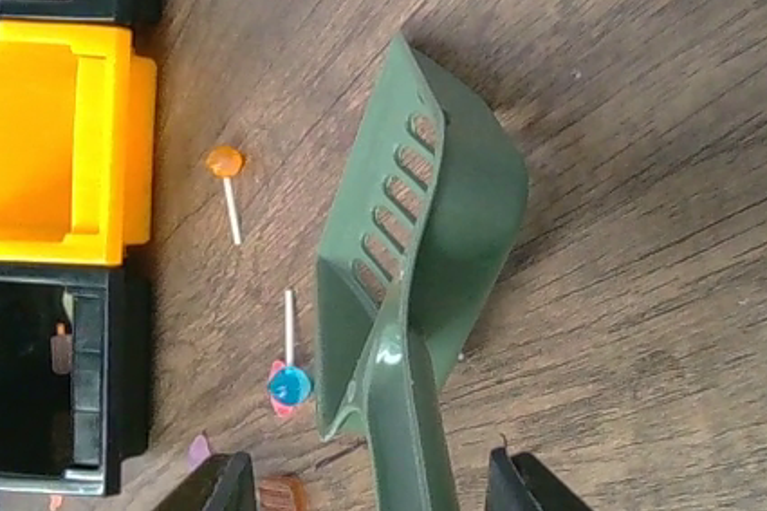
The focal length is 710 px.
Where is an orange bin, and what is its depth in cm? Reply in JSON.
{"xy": [58, 94], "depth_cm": 45.8}
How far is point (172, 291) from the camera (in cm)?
37.3
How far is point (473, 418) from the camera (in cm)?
19.4
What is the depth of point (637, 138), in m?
0.153
